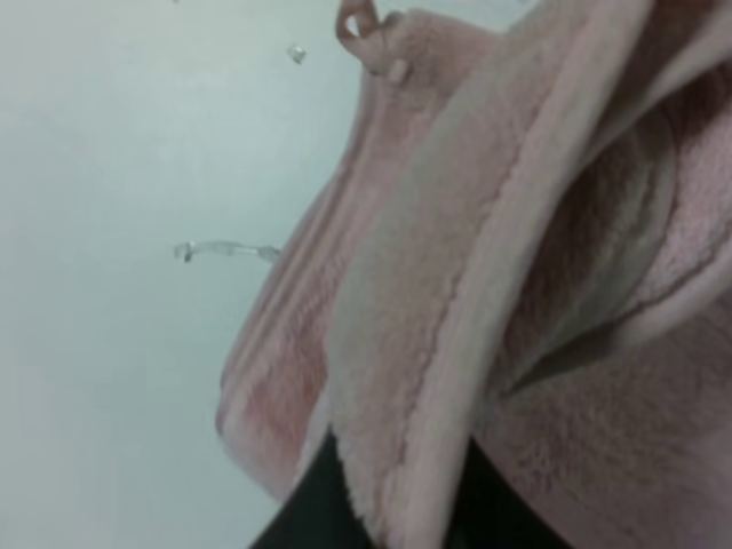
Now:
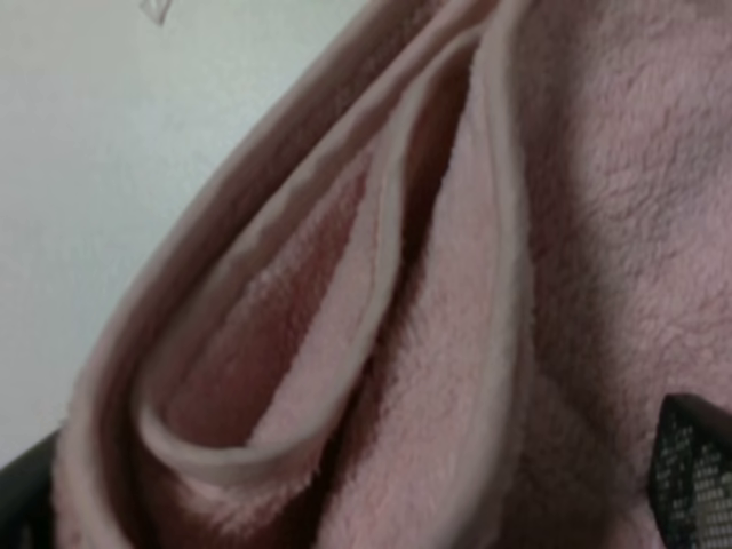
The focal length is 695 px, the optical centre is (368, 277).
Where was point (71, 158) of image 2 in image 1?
[115, 94]
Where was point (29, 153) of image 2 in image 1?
[85, 91]
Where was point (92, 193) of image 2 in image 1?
[130, 119]
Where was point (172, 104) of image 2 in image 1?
[186, 58]
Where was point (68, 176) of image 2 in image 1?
[113, 107]
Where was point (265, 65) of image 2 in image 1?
[250, 32]
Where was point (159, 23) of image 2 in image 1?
[177, 2]
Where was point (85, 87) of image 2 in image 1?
[125, 46]
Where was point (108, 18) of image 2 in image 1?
out of view
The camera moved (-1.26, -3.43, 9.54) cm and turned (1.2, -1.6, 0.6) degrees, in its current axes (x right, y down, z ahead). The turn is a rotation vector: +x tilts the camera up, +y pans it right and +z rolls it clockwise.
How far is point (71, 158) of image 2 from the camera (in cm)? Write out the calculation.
Match in image 1: (115, 94)
Lens distortion: small
With the camera's turn undone = (115, 94) rotated by (-1.2, 1.6, -0.6) degrees = (136, 114)
Shift in x = 136 - 71 = 65 px
Pixels from centre = 136 - 368 = -232 px
Depth = (focal length * move right - pixels from centre * move ahead) / shift = (695 * (-1.26) - (-232) * 9.54) / 65 = (-875.7 - (-2213.28)) / 65 = 1337.58 / 65 = 20.6 cm
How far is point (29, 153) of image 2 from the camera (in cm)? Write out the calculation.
Match in image 1: (85, 91)
Lens distortion: small
With the camera's turn undone = (85, 91) rotated by (-1.2, 1.6, -0.6) degrees = (107, 111)
Shift in x = 107 - 29 = 78 px
Pixels from centre = 107 - 368 = -261 px
Depth = (focal length * move right - pixels from centre * move ahead) / shift = (695 * (-1.26) - (-261) * 9.54) / 78 = (-875.7 - (-2489.94)) / 78 = 1614.24 / 78 = 20.7 cm
